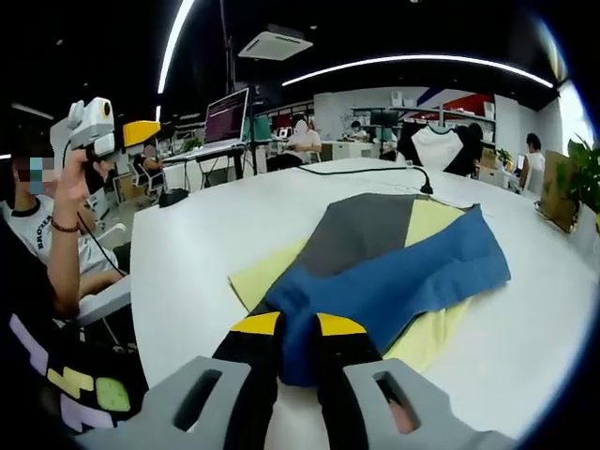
(1) Tell me how far into the scene the pale yellow template sheet at column 255, row 282 sits, measured from the camera.
Solution: 18.0 cm
(2) Tell me how far into the scene the white table at column 187, row 244 sits, measured from the camera.
Solution: 25.7 cm
(3) Tell me how far into the scene the point at column 338, row 165 sits, measured from the camera.
Solution: 81.0 cm
(4) Tell me how far into the scene the point at column 392, row 247 sits, measured from the camera.
Solution: 21.9 cm
(5) Tell me how far into the scene the point at column 335, row 144 sits, measured from the camera.
Solution: 340.5 cm
(6) Tell me how far into the scene the point at column 239, row 134 sits, measured from the camera.
Solution: 70.7 cm
